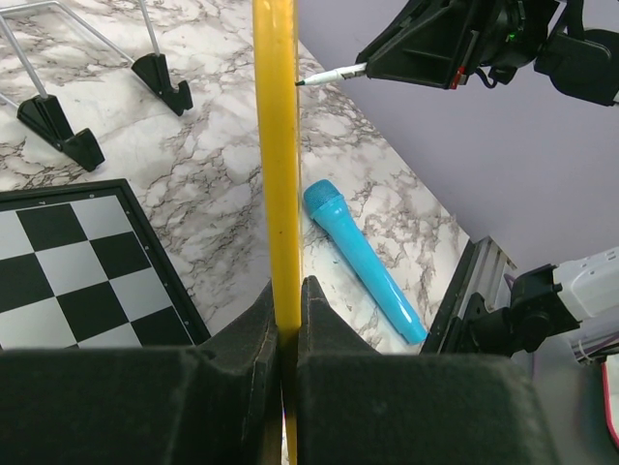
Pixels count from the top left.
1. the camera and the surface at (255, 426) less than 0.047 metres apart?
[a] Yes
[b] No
b
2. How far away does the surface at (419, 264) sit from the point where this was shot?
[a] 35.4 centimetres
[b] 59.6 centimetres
b
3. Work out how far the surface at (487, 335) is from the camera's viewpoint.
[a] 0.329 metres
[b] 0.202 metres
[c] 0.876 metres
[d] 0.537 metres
d
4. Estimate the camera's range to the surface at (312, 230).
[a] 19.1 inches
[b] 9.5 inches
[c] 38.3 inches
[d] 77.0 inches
a
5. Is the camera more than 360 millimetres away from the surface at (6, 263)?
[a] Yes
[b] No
b
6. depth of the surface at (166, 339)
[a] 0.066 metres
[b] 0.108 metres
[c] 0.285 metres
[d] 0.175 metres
c
